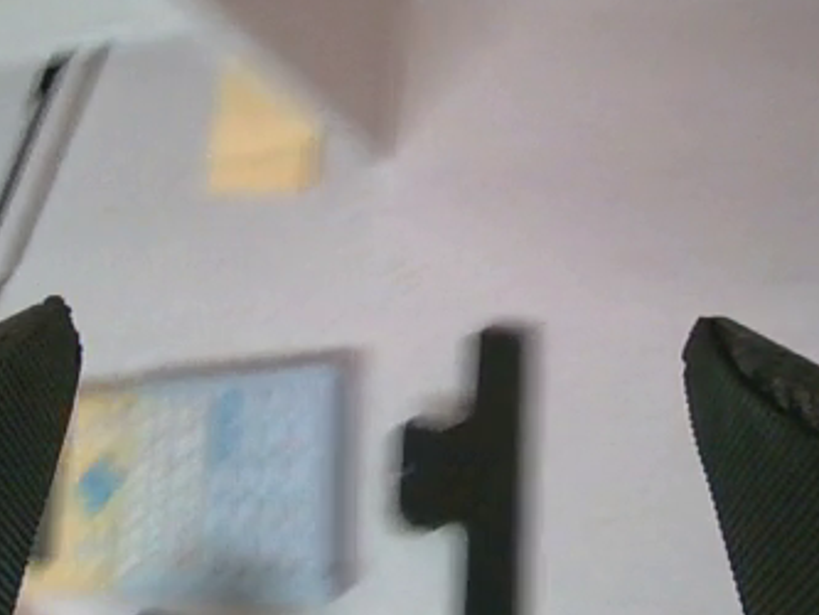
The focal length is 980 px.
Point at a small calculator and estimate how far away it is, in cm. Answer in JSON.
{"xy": [200, 488], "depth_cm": 35.5}
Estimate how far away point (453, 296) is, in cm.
35.4
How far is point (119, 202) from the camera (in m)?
0.442
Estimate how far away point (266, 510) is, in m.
0.340
